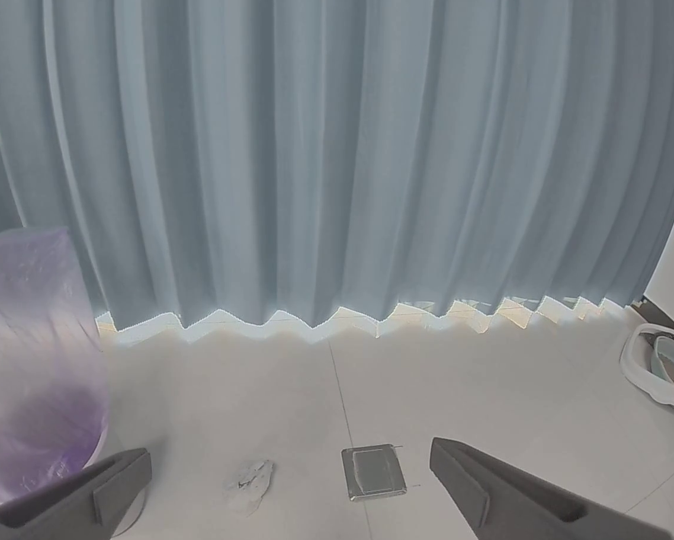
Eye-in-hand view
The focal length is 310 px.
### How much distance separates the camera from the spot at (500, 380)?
Approximately 80 cm.

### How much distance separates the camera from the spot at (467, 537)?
About 43 cm.

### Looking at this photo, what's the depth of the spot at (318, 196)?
About 71 cm from the camera.

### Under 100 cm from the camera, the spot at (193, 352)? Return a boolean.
True

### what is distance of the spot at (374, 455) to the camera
That's 59 cm.

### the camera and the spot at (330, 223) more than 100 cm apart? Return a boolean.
False

